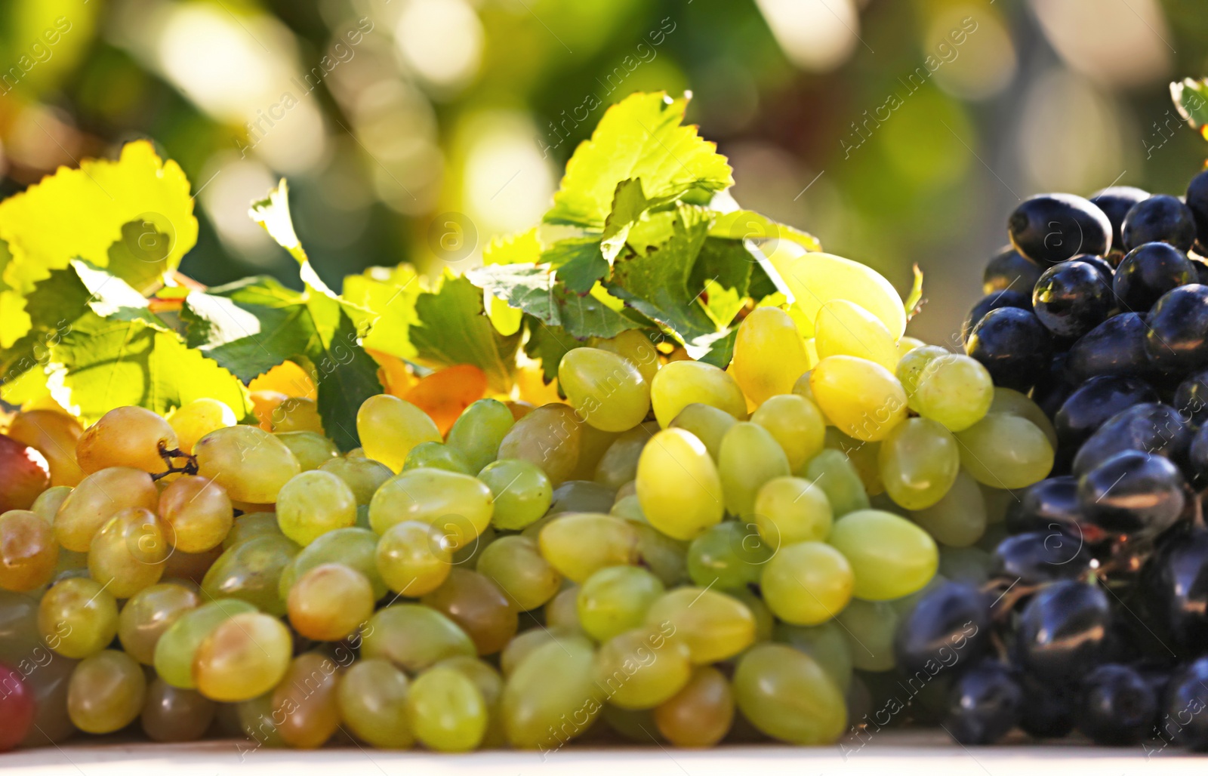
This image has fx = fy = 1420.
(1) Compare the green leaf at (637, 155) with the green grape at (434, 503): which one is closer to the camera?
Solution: In the comparison between the green leaf at (637, 155) and the green grape at (434, 503), the closer to the camera is the green grape.
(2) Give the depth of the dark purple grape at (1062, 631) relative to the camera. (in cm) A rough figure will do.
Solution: The dark purple grape at (1062, 631) sits 28 cm from the camera.
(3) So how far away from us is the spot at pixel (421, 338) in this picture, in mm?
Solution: The spot at pixel (421, 338) has a depth from the camera of 405 mm.
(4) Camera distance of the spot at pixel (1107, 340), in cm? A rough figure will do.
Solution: From where the picture was taken, the spot at pixel (1107, 340) is about 33 cm away.
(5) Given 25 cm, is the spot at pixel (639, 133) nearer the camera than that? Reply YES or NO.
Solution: NO
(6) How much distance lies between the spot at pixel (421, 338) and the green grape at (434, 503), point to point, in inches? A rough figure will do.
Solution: A straight line from the spot at pixel (421, 338) to the green grape at (434, 503) would be 4 in long.
